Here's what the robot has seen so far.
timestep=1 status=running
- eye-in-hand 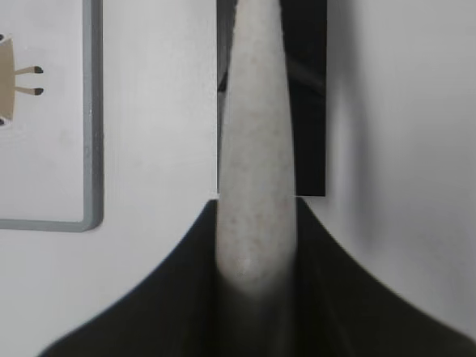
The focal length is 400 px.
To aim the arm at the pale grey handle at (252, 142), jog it 0.1 centimeters left and 3.7 centimeters up.
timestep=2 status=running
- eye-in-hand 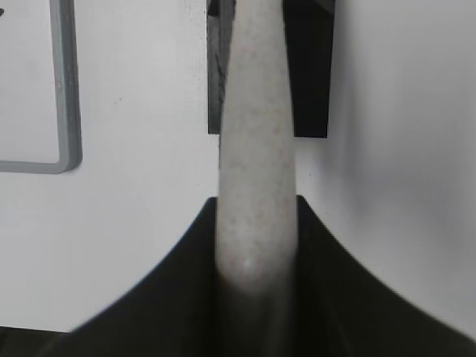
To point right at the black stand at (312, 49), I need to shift 3.5 centimeters right and 2.9 centimeters up.
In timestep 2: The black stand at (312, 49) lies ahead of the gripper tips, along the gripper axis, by 13.7 centimeters.
